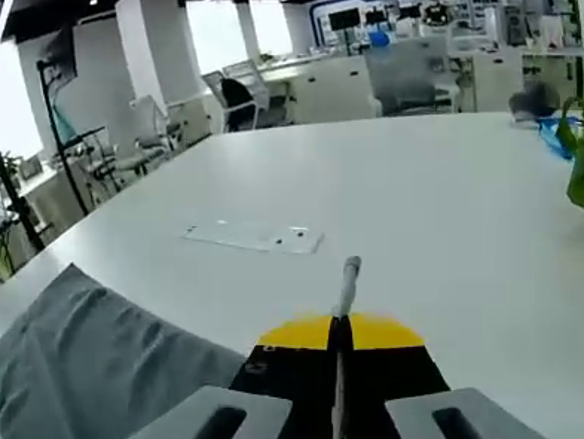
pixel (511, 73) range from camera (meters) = 1.760
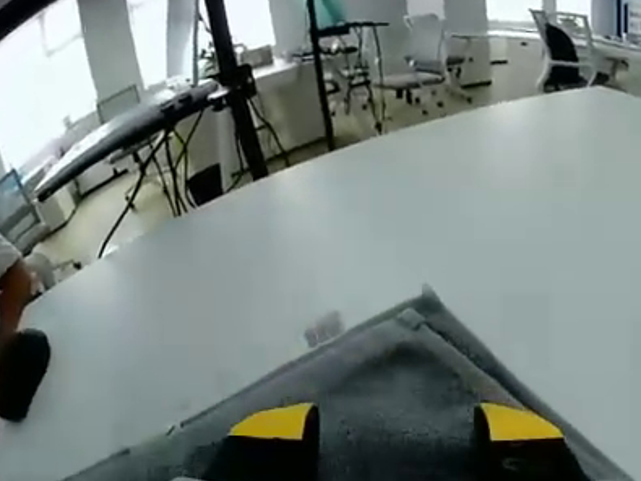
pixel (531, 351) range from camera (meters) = 0.142
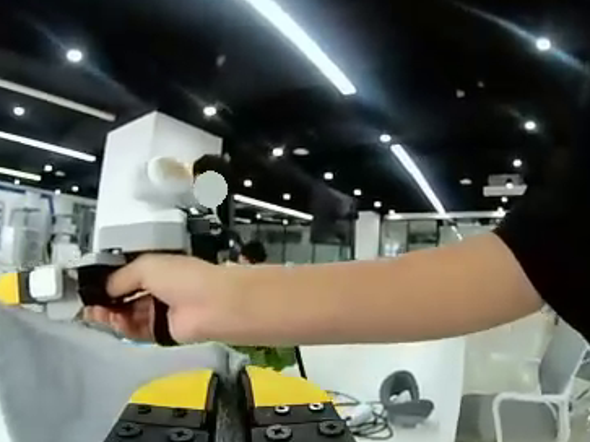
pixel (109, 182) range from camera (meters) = 3.782
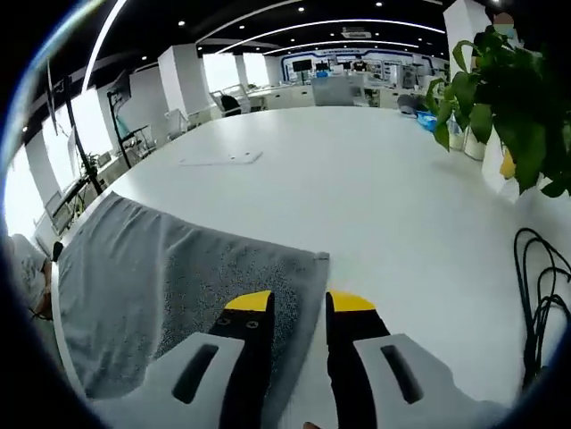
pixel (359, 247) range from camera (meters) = 0.169
